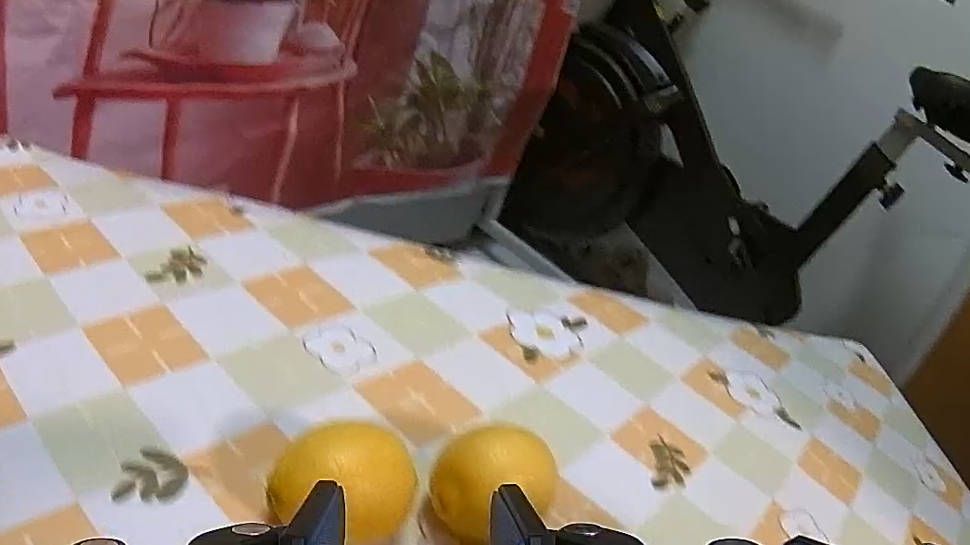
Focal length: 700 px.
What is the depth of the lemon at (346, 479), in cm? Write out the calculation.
Actual size ≈ 5.9 cm
Edges: (279, 458), (413, 500)
Size in pixels = √((413 - 279)² + (500 - 458)²) = 140 px
Depth = focal length × actual size / size in pixels = 700 × 5.9 / 140 = 29.5 cm
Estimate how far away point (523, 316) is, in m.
0.493
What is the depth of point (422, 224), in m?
1.333
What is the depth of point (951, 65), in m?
1.006
